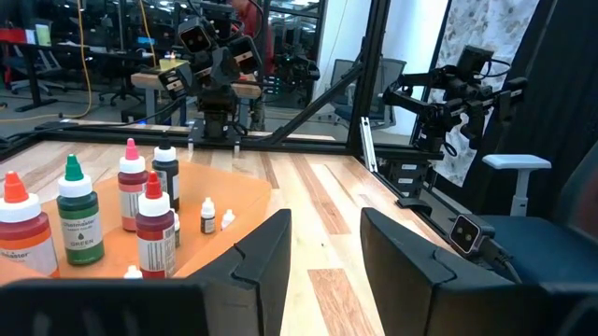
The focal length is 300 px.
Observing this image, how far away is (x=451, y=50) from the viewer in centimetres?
288.6

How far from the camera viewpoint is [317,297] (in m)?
0.33

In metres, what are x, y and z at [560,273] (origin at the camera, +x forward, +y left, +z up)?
(0.949, -0.822, -0.324)

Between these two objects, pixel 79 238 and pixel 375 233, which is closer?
pixel 375 233

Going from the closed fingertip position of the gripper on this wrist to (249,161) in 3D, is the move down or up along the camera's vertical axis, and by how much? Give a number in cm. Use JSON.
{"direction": "up", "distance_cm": 4.3}

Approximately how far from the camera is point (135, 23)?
11.885 feet

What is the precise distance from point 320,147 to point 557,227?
3.771 ft

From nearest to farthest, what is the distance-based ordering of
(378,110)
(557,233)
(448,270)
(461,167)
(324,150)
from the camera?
(448,270) → (324,150) → (557,233) → (461,167) → (378,110)

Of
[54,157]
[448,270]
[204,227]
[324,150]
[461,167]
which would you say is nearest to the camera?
[448,270]

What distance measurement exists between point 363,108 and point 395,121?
10.195 ft

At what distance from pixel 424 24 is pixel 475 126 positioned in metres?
3.25

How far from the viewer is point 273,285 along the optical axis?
0.243ft

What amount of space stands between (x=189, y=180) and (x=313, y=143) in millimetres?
434

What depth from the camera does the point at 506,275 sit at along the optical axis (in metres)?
0.39

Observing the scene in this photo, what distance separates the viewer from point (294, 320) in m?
0.30

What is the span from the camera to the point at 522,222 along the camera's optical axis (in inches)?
49.59

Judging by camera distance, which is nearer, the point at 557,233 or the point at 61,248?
the point at 61,248

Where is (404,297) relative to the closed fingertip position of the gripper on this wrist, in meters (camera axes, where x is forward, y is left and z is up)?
(-0.039, -0.014, -0.011)

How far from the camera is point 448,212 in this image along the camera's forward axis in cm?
267.7

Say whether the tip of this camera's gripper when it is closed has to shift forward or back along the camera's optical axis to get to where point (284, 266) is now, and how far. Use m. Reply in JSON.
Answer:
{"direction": "back", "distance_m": 0.022}

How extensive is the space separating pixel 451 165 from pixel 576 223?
158.4 cm

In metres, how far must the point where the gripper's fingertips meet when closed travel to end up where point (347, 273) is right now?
0.29

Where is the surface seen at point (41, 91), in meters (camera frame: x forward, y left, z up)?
(3.905, 3.388, 1.035)

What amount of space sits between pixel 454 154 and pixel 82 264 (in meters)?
0.98

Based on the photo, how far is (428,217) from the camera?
53.8cm

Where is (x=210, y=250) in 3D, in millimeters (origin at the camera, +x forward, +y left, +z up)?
(287, 86, -76)
